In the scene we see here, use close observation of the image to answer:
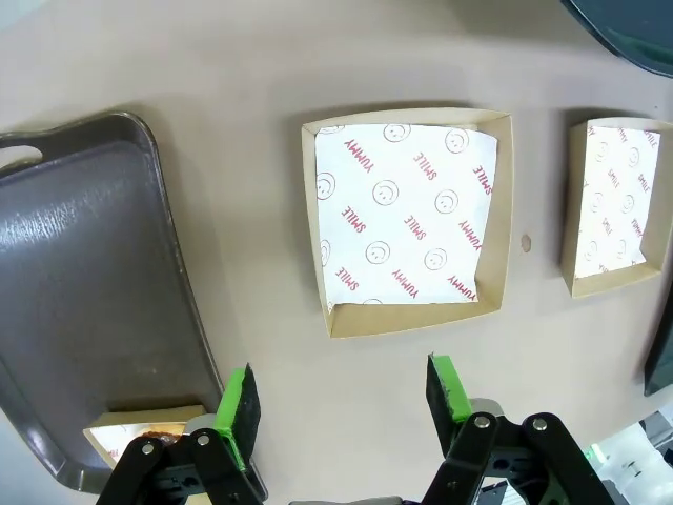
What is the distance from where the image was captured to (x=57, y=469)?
0.33m

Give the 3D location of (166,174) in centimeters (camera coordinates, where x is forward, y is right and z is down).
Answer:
(23.0, -11.2, -5.5)

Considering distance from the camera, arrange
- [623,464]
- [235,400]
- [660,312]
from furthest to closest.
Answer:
[623,464] → [660,312] → [235,400]

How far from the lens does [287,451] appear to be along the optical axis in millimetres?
340

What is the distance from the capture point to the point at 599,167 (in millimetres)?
253

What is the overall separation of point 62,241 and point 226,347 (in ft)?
0.51

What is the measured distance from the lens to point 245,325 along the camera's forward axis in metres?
0.28

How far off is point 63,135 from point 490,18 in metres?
0.29

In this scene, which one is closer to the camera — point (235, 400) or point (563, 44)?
point (235, 400)

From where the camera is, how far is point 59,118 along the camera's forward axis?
0.20m

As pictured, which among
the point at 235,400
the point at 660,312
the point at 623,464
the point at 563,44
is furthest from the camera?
the point at 623,464

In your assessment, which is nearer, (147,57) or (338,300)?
(147,57)

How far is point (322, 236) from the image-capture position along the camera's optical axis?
256 mm

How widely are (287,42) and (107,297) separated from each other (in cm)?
22.5

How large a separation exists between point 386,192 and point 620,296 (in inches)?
11.02

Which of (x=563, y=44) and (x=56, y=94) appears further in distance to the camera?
(x=563, y=44)

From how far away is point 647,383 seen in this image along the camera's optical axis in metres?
0.36

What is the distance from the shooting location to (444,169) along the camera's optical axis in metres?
0.25

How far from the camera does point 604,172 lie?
255 millimetres

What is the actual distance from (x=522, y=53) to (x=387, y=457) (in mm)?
387

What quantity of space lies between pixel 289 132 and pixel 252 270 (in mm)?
99

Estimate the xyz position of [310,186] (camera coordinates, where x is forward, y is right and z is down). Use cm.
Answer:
(22.8, -1.6, -4.3)

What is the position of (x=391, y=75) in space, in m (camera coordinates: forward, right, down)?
(0.221, 0.035, -0.116)
